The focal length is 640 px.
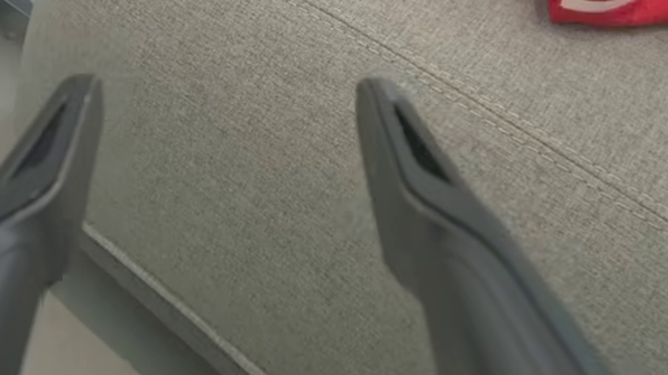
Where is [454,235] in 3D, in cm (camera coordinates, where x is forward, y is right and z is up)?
(8.0, 1.4, -0.5)

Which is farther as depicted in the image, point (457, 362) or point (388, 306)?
point (388, 306)

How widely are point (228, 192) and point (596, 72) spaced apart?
18.1cm

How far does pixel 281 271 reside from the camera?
13.50 inches

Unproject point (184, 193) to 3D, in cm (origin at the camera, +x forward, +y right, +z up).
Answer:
(34.7, -8.0, -0.4)

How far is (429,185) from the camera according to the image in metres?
0.085

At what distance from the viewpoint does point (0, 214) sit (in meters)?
0.074

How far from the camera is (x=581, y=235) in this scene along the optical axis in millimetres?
287

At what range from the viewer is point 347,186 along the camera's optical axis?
0.996 ft

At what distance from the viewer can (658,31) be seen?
1.112 feet

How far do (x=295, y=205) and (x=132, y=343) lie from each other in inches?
9.67

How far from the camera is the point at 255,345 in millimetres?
386

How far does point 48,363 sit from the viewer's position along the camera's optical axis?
0.456 metres

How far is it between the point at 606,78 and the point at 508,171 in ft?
0.218

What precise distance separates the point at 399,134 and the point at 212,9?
235 mm

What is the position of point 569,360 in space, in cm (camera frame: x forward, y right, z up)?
(6.9, 2.2, -1.6)

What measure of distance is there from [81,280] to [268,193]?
10.25 inches

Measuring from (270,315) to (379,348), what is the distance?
0.061 metres

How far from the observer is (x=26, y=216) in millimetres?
74
